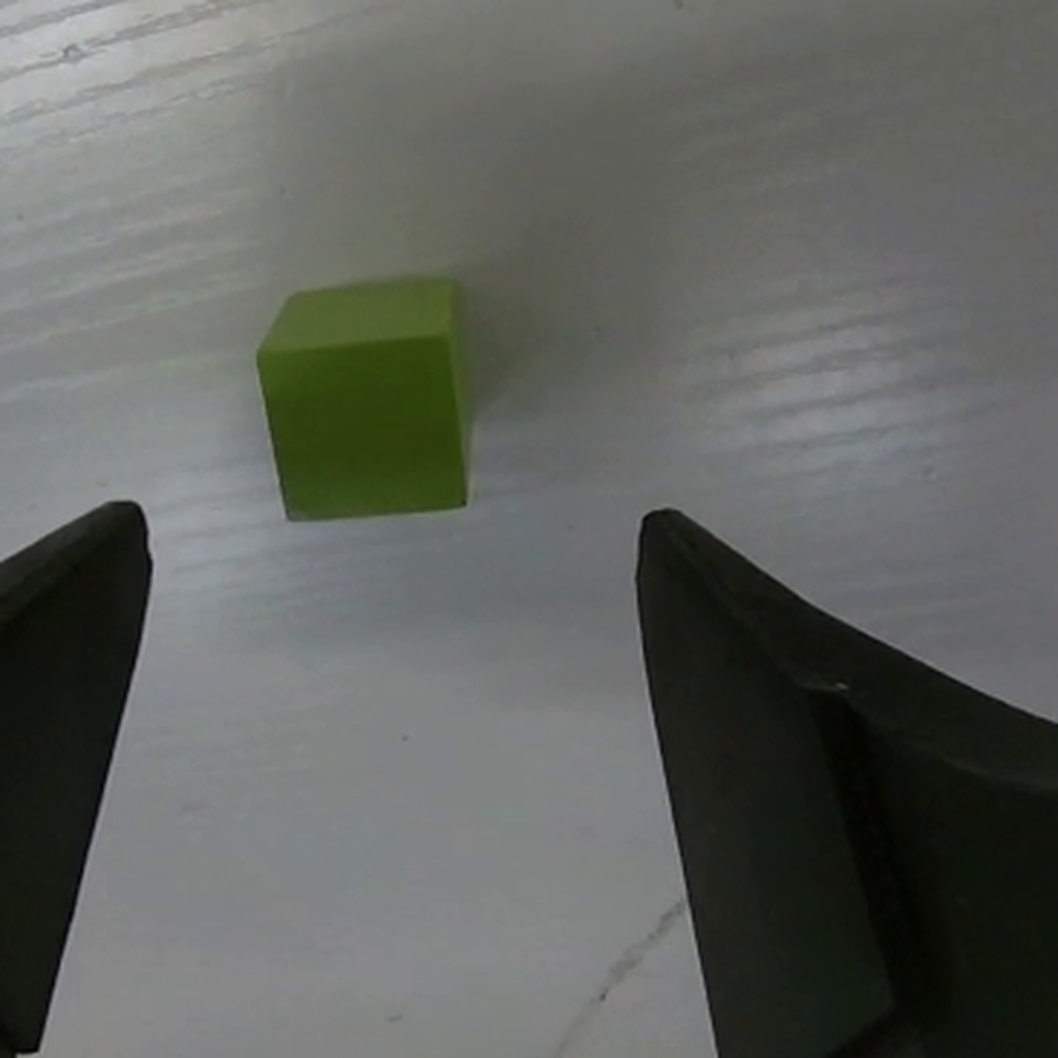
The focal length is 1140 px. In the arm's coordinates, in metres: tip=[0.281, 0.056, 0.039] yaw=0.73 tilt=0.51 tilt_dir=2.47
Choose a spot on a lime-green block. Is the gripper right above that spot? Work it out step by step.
Lime-green block: pixel (364, 358)
Going straight down, the gripper lands at: (389, 526)
Gap right in the image ≈ -0.003 m
Gap up in the image ≈ 0.024 m
Image right, in the arm's axes = (cos(yaw), sin(yaw)) = (cos(0.73), sin(0.73)) = (0.745, 0.667)
Image up, in the arm's axes = (-sin(yaw), cos(yaw)) = (-0.667, 0.745)
Move = gap right * image right + gap up * image up = -0.003 * (0.745, 0.667) + 0.024 * (-0.667, 0.745) = (-0.018, 0.016) m
Target = tip + move = (0.281, 0.056) + (-0.018, 0.016) = (0.263, 0.072) m
Length of the move = sqrt((-0.018)^2 + 0.016^2) = 0.024 m
Lined up (within 0.02 m)? 0.024 >= 0.02, so no
